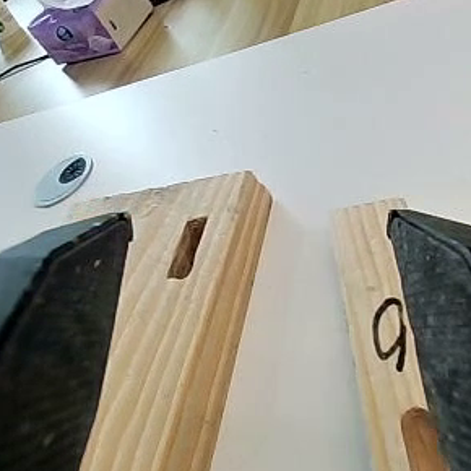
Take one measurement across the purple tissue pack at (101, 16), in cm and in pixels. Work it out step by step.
Physical size ≈ 14.8 cm
Opposite edges: (33, 34), (149, 4)
Apparent size = sqrt((149 - 33)^2 + (34 - 4)^2) = 120 px
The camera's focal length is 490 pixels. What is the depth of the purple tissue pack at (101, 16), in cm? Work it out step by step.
Distance from the camera = focal length * physical size / apparent size = 490 * 14.8 / 120 = 60.4 cm
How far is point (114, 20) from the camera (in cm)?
58.8
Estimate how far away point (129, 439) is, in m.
0.177
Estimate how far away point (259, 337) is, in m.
0.216
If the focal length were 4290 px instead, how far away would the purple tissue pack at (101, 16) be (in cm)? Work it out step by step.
Distance from the camera = focal length * physical size / apparent size = 4290 * 14.8 / 120 = 529.1 cm
